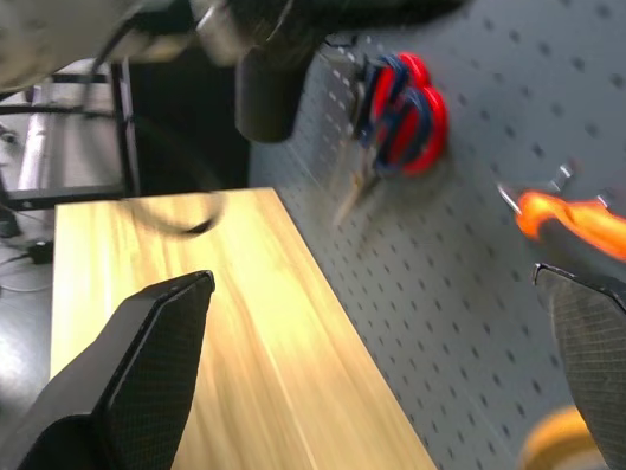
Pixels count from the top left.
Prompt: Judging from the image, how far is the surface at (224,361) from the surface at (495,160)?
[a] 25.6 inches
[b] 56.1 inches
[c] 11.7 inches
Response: [c] 11.7 inches

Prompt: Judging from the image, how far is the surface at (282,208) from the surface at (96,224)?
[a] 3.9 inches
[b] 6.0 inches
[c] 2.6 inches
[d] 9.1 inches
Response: [d] 9.1 inches

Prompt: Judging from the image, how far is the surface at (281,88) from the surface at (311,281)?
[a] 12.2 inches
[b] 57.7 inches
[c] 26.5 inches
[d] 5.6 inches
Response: [a] 12.2 inches

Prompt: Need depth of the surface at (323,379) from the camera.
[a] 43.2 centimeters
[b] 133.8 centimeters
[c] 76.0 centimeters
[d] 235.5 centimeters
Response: [a] 43.2 centimeters

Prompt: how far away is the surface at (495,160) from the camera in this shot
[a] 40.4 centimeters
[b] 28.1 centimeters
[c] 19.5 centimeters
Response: [b] 28.1 centimeters

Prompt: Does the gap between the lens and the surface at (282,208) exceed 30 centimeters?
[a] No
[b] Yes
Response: [b] Yes

